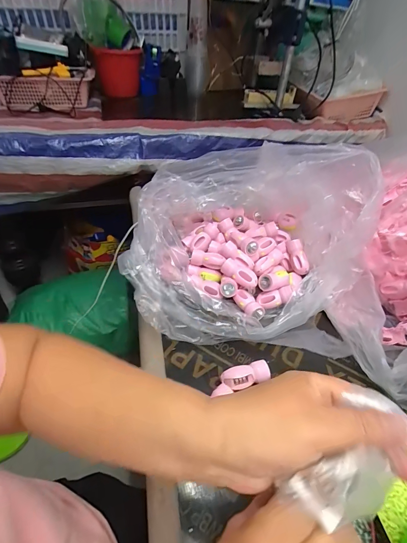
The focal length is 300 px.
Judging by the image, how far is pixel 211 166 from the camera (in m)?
0.562

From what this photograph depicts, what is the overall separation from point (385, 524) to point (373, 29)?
1273 millimetres

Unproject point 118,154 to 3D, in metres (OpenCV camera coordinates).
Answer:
(-0.236, -0.325, 0.832)

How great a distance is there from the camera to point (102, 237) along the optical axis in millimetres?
1256

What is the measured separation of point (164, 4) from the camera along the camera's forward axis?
1.172m

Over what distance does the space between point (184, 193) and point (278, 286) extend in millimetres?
251

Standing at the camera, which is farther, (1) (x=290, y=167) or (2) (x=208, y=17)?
(2) (x=208, y=17)

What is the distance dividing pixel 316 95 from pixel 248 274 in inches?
35.07

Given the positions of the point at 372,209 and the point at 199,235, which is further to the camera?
the point at 199,235

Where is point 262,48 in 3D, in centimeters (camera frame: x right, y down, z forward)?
(23.8, -90.2, 121.5)

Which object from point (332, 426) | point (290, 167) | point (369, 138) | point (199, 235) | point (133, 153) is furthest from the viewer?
point (369, 138)

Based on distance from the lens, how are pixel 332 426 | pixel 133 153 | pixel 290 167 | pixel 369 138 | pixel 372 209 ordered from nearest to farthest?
pixel 332 426 < pixel 372 209 < pixel 290 167 < pixel 133 153 < pixel 369 138

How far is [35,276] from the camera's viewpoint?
1.199m

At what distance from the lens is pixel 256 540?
0.617ft

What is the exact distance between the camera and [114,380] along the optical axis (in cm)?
25.8

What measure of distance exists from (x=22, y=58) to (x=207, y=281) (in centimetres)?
108.7

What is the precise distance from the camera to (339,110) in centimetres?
108.1

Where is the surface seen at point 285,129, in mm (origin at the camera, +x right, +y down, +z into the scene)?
(274, -473, 1002)

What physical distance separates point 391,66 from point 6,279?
1595 mm

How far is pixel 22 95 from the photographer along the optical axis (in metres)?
1.031

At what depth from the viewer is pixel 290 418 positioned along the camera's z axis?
196mm

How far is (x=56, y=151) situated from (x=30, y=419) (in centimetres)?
71.8

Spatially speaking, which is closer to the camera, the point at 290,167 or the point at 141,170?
the point at 290,167
